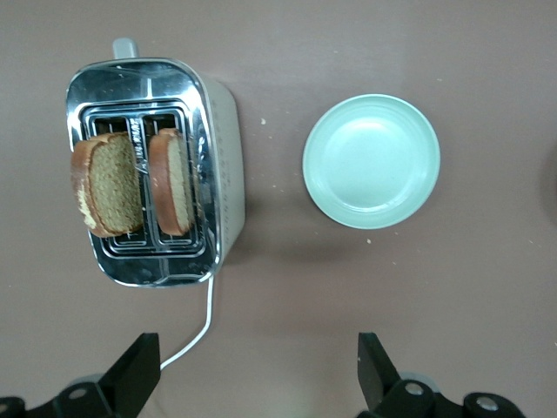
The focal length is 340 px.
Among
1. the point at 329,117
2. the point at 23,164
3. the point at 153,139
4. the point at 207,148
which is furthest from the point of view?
the point at 23,164

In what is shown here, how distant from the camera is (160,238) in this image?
1.235 feet

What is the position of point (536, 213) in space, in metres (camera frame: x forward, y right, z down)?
(0.525, 0.401, 0.002)

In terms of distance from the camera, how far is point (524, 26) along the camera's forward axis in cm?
46.4

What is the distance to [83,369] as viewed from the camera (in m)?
0.64

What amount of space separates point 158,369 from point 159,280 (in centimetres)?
24.7

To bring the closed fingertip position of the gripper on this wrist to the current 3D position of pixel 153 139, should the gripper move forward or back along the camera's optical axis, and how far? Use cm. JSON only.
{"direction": "forward", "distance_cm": 15.2}

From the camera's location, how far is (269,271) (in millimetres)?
570

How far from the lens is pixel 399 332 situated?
585 mm

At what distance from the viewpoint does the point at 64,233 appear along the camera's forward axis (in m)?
0.57

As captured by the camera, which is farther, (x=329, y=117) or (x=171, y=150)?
(x=329, y=117)

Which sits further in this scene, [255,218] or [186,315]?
[186,315]

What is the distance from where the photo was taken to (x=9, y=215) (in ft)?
1.87

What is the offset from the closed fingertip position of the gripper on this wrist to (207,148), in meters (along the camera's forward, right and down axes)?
(0.185, -0.066, -0.129)

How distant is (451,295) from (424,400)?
0.53m

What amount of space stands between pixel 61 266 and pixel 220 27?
48.0cm

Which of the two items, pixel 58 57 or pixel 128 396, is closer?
pixel 128 396

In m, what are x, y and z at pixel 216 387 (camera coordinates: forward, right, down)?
(0.633, -0.123, 0.331)

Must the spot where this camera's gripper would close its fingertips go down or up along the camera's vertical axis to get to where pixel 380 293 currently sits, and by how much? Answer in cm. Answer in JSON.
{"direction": "down", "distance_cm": 7.4}

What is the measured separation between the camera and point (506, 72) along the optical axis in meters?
0.48

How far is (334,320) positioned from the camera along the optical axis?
58.6 centimetres

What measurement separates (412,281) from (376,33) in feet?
1.27

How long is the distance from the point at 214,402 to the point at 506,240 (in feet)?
1.95

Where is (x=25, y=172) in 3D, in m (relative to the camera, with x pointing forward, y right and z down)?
(0.549, -0.420, -0.065)

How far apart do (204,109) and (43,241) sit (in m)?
0.44

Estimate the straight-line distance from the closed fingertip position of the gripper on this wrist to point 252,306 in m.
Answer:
0.44

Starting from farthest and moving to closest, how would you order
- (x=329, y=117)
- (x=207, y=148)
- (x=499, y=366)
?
(x=499, y=366) → (x=329, y=117) → (x=207, y=148)
